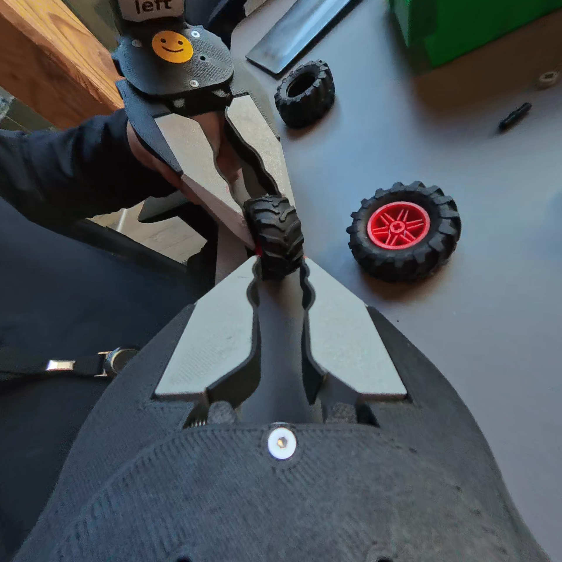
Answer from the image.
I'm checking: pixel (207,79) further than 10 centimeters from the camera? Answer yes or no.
yes
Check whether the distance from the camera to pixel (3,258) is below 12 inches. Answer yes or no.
yes
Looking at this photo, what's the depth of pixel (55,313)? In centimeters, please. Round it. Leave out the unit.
19
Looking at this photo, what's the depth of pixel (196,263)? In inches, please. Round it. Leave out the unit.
16
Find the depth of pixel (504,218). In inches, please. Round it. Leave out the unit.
5
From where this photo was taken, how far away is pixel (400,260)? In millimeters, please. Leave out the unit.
119
